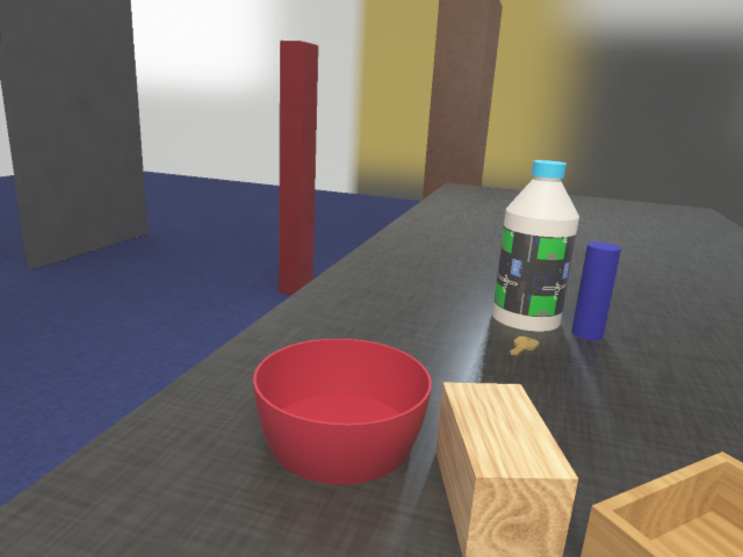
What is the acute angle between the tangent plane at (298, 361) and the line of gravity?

~7°

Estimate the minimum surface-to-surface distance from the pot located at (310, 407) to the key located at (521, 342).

~5.8 inches

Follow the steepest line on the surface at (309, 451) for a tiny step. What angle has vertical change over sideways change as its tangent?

~79°

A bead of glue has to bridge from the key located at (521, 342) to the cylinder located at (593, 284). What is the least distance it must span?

~2.0 inches

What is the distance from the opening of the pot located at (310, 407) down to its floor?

~1.6 inches

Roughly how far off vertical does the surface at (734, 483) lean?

~0°

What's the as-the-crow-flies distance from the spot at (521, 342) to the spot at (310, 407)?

~8.8 inches

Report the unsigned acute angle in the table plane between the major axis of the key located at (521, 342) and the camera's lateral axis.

~52°

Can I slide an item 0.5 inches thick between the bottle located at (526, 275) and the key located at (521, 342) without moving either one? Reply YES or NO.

YES

